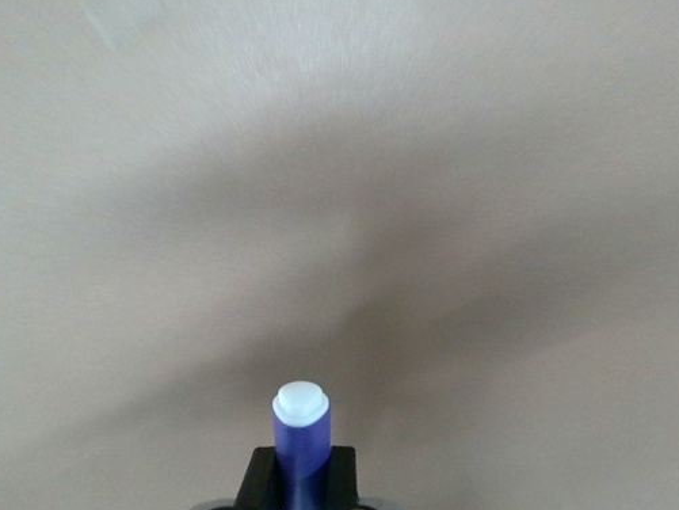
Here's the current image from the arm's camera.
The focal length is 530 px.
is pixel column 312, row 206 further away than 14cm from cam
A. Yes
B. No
A.
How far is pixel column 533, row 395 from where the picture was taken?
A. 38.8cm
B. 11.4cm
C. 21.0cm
C.
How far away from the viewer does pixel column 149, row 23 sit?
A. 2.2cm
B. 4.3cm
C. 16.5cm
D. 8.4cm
C.
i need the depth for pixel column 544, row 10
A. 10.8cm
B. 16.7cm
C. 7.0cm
B.
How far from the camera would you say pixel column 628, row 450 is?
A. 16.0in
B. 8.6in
B.
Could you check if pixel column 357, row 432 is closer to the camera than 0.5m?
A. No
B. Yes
B.
